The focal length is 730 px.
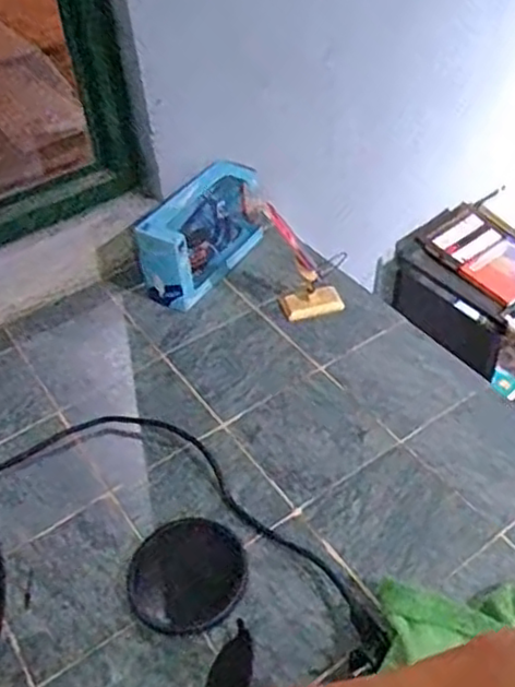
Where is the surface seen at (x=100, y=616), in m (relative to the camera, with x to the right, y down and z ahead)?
(-0.153, 0.267, 0.739)

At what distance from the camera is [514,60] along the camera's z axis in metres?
1.844

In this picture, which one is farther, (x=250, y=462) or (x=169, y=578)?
(x=250, y=462)

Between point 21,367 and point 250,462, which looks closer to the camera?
point 250,462

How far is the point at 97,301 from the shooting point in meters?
1.085

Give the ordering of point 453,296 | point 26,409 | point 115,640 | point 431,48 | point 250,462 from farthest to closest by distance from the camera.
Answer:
point 431,48 → point 453,296 → point 26,409 → point 250,462 → point 115,640

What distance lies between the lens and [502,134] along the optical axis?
2031mm

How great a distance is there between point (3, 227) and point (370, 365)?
24.13 inches

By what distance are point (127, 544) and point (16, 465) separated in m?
0.181

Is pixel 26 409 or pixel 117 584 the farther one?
pixel 26 409

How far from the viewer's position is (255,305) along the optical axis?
1.069 m

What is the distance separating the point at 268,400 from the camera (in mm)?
930

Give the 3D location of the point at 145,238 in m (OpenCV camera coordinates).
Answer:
(-0.161, -0.151, 1.044)

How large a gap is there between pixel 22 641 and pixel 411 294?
3.356 feet

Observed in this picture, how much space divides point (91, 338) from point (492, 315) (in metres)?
0.773

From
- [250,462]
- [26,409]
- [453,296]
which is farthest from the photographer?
[453,296]

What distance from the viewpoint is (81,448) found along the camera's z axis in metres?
0.891

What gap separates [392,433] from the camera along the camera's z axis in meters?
0.887

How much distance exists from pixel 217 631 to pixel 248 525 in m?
0.121

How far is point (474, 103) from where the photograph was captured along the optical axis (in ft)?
6.318

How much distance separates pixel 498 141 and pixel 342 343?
1326mm

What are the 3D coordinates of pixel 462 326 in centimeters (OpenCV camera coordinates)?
(40.0, -3.5, 142.7)

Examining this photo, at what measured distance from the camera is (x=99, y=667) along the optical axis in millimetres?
707
